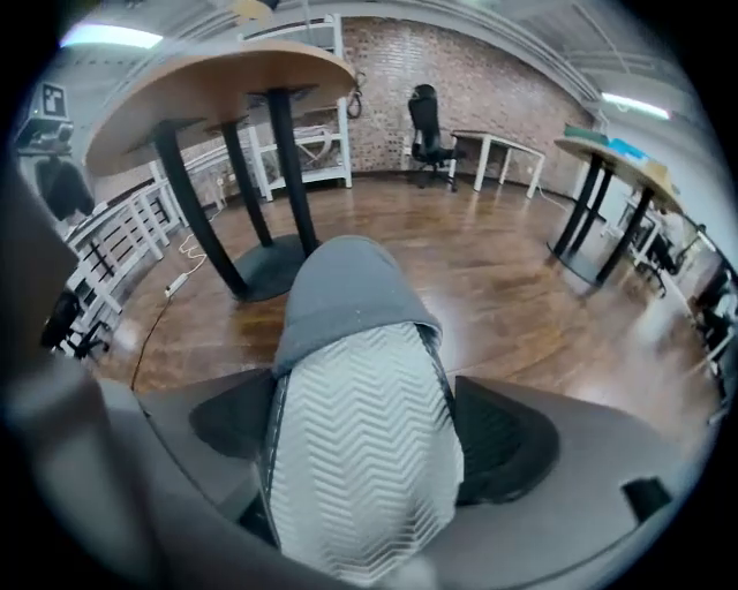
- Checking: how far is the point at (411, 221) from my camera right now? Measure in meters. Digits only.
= 1.196
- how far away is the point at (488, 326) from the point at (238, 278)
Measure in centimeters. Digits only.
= 110.2
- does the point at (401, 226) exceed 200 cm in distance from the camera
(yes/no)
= No.
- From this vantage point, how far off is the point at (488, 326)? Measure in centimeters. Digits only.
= 56.7
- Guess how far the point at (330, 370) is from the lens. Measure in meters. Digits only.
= 0.074
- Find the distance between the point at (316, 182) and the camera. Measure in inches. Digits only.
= 84.7
